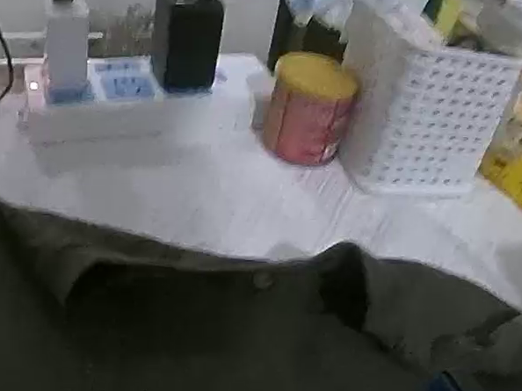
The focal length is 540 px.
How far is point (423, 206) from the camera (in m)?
0.351
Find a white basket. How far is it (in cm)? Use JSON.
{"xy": [431, 112], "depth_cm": 31.0}
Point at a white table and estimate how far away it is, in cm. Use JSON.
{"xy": [167, 183], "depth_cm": 33.7}
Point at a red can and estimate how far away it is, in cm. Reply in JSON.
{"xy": [310, 120], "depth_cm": 34.5}
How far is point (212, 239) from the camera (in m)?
0.306
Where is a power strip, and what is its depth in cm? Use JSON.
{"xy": [98, 102], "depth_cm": 35.0}
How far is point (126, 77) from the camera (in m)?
0.377
